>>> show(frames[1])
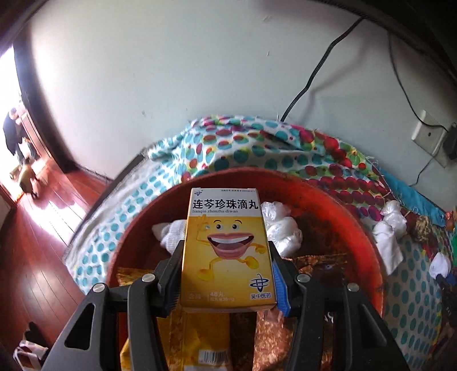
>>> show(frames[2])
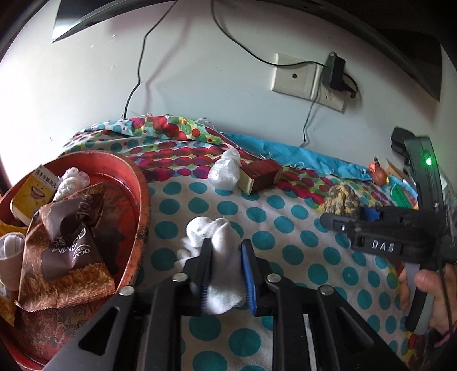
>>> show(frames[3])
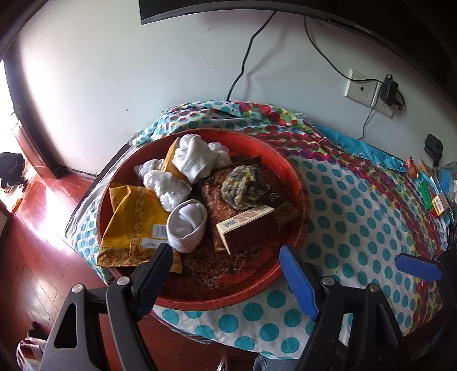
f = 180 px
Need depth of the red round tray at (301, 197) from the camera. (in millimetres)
236
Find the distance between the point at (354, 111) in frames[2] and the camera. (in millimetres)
292
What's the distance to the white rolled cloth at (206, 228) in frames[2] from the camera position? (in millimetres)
121
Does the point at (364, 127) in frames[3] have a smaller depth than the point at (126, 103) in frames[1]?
yes
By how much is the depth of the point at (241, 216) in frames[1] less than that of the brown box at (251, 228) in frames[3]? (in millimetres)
69
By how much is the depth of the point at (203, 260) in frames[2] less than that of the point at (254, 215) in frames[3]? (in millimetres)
93
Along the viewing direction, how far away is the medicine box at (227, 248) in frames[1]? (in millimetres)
94
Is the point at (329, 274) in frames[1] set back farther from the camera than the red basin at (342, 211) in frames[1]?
no
